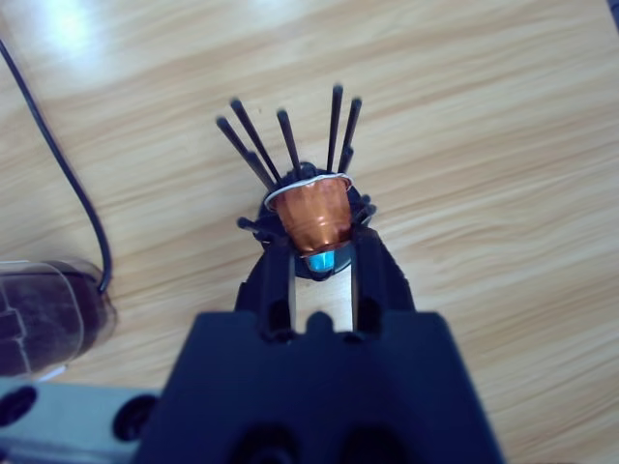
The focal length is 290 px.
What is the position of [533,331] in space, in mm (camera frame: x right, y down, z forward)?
(230, 91, 303)

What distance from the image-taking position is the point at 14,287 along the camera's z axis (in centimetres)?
20.0

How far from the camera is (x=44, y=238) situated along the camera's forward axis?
287mm

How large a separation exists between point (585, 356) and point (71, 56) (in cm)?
62.8

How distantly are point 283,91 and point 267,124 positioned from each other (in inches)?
1.46

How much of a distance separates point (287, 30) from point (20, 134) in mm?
294

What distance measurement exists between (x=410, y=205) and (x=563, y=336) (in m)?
0.219

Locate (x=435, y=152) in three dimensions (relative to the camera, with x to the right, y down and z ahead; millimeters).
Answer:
(122, -97, 296)

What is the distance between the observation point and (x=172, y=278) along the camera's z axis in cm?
29.2

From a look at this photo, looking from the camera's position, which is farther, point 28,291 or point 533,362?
point 533,362

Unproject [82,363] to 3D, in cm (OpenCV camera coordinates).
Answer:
(-24.2, 12.2, 29.1)

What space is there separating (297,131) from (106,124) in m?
0.192

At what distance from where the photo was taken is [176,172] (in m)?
0.289

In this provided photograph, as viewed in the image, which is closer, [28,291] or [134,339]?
[28,291]

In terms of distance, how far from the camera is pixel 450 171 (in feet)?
0.975

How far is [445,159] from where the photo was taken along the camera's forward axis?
0.974 ft

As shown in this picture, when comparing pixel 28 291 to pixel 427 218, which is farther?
pixel 427 218

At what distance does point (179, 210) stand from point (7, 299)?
0.474 ft

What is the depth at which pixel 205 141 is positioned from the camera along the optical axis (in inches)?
11.38

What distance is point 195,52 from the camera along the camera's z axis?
0.286m

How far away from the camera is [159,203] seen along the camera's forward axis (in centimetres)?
29.0
